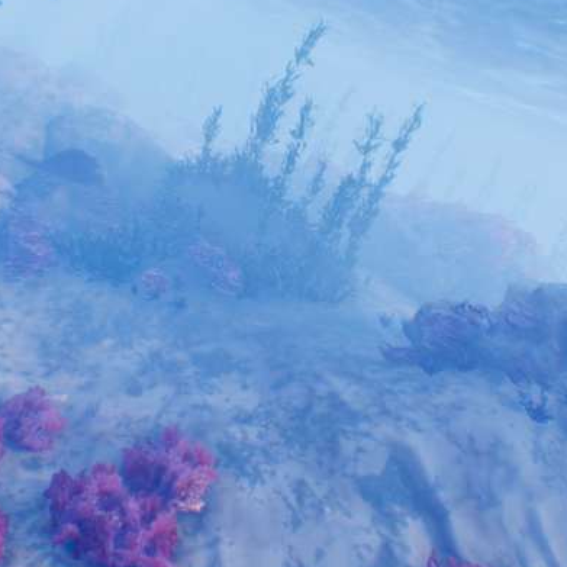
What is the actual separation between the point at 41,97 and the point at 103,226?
8135 mm

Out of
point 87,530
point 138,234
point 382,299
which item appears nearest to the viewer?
point 87,530

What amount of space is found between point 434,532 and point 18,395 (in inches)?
301

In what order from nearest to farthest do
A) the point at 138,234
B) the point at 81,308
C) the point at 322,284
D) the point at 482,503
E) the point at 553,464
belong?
the point at 482,503, the point at 553,464, the point at 81,308, the point at 138,234, the point at 322,284

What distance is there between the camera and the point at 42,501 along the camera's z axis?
7.23 metres

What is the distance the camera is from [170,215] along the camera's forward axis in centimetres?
1695

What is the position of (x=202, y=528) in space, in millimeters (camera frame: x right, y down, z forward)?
(-1282, 3749, 7673)

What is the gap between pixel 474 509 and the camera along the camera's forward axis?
28.1 feet

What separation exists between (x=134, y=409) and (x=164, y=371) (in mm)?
1517

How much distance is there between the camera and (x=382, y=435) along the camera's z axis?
9543 millimetres

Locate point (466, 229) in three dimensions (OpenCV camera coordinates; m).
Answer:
(9.59, -2.97, 24.58)

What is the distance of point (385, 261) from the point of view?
2378 cm

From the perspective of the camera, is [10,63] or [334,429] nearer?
[334,429]

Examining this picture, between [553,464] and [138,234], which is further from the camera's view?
[138,234]

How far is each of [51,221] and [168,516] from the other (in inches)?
457

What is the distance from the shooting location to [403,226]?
24.5 metres

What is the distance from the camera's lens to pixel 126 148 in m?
18.6

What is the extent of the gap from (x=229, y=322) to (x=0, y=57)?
1617 centimetres

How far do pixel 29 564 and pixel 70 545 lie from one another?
62cm

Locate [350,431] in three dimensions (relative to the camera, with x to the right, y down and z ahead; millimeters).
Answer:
(1308, 2870, 9686)

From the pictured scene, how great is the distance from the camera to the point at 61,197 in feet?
51.3

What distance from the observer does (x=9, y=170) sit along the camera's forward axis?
577 inches

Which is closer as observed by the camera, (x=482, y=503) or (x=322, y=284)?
(x=482, y=503)
